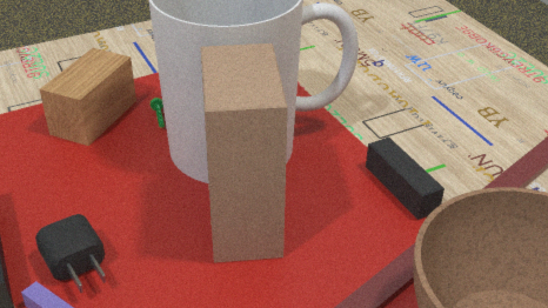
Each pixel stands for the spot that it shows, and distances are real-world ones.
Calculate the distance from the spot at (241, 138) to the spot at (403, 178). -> Around 0.126 m.
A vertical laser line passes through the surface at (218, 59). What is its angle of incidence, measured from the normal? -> Around 0 deg.
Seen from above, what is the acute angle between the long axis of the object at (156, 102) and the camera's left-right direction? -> Around 76 deg.
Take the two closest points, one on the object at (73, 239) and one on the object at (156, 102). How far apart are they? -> Around 0.109 m.
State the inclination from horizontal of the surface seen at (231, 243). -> Around 90 deg.
